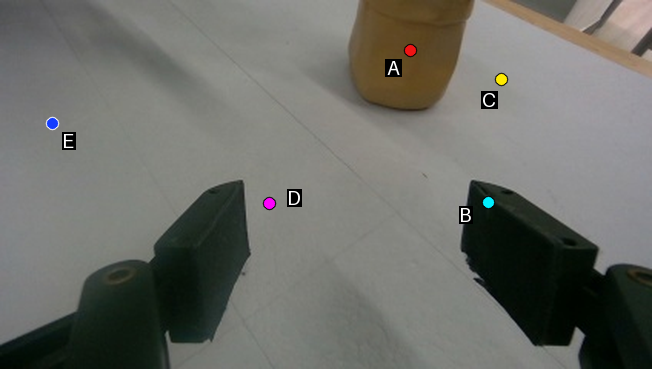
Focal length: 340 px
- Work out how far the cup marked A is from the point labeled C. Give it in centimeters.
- Approximately 12.2 cm.
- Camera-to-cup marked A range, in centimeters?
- Approximately 20.2 cm.
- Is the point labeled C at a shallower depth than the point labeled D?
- No.
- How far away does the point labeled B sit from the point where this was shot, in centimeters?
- Approximately 8.7 cm.
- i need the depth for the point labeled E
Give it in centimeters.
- Approximately 19.6 cm.
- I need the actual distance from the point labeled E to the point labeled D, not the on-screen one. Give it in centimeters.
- Approximately 14.1 cm.
